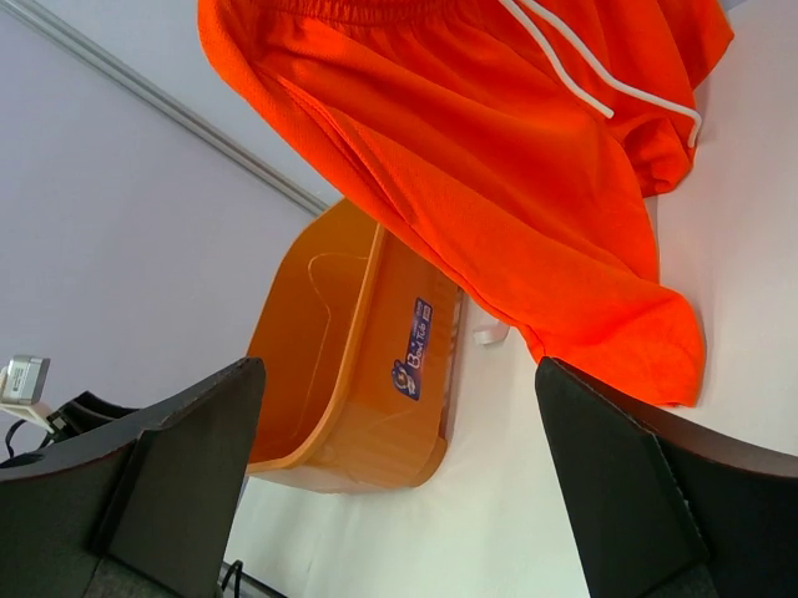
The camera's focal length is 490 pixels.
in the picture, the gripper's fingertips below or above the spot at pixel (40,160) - below
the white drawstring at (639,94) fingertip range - 39 centimetres
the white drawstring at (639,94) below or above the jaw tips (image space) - above
